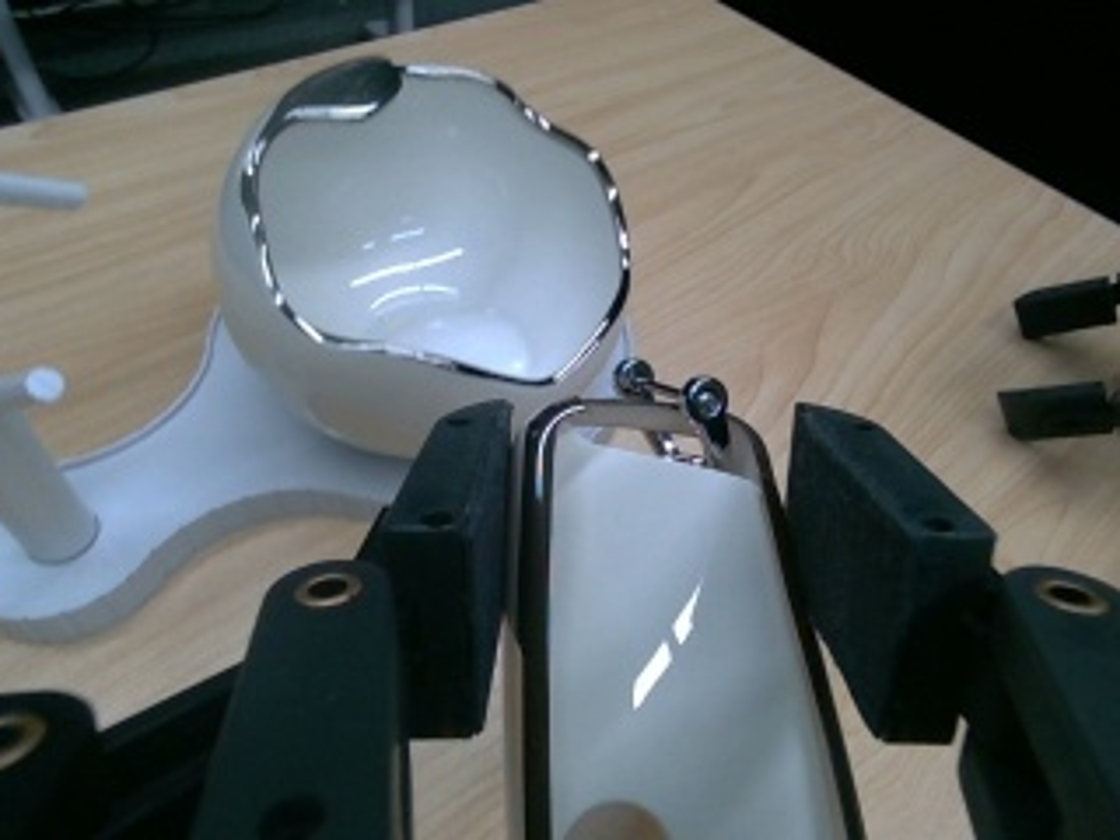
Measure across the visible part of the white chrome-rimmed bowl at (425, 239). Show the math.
Actual size ≈ 13.0 cm
Edges: (215, 257), (628, 257)
Size in pixels = 628 − 215 = 413 px
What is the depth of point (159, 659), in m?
0.229
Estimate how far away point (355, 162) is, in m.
0.266
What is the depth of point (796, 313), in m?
0.366
